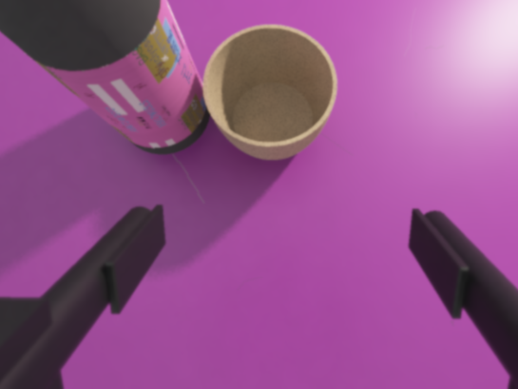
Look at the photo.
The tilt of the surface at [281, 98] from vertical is 90°.
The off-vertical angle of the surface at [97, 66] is 1°.
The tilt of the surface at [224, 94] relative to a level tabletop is 79°.
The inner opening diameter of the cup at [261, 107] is 7 centimeters.
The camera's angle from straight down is 12°.
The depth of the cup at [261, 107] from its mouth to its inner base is 5 centimeters.
